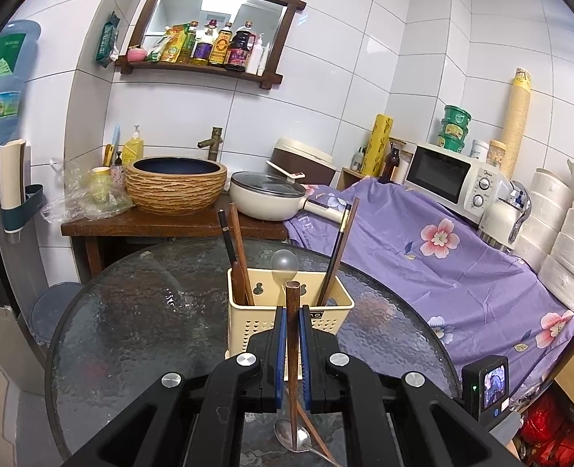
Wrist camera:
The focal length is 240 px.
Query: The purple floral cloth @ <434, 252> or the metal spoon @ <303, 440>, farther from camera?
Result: The purple floral cloth
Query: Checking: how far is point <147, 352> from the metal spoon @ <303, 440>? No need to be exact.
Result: 26cm
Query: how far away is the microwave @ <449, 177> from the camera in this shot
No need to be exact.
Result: 85cm
